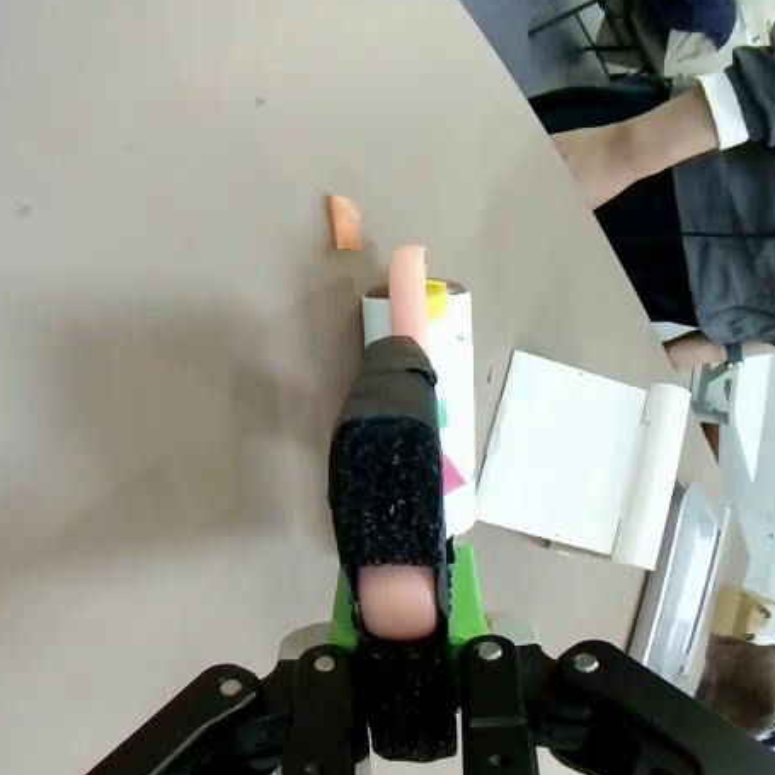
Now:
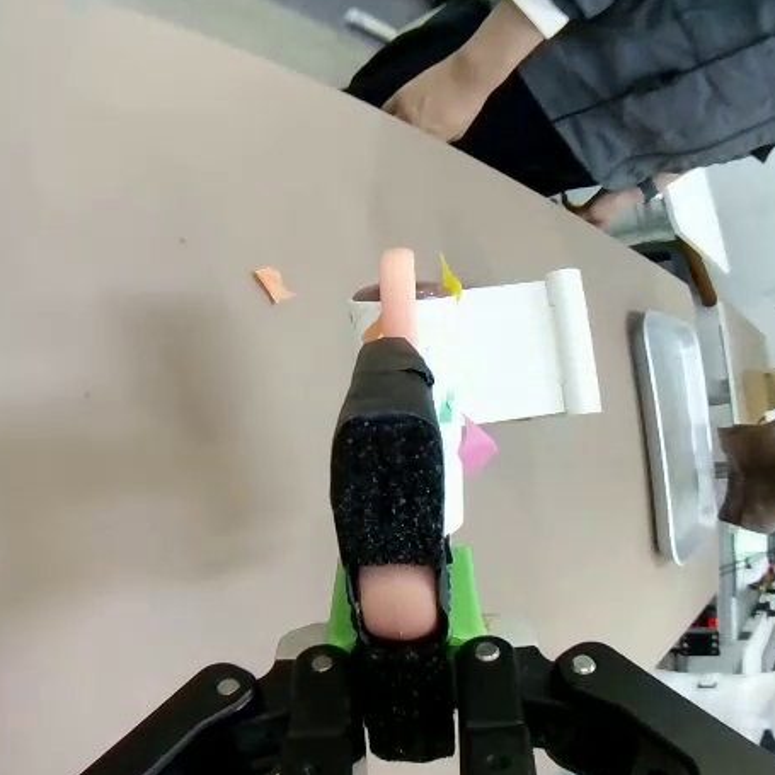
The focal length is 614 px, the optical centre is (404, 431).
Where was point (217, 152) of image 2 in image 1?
[347, 34]
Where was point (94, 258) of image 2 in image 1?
[129, 46]
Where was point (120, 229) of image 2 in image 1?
[182, 35]
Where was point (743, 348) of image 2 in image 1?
[729, 561]
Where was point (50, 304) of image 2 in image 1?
[36, 65]
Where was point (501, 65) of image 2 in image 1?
[662, 155]
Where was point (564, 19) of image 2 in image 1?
[745, 136]
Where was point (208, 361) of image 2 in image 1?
[208, 265]
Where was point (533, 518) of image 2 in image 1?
hidden
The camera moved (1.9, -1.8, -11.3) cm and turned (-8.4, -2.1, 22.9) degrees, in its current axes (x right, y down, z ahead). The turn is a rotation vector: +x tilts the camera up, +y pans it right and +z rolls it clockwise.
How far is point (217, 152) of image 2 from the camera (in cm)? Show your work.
In image 1: (347, 34)
Lens distortion: too large to triangulate
Estimated depth: about 30.7 cm
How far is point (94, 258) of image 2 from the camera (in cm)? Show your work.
In image 1: (129, 46)
Lens distortion: too large to triangulate
Estimated depth: about 25.1 cm
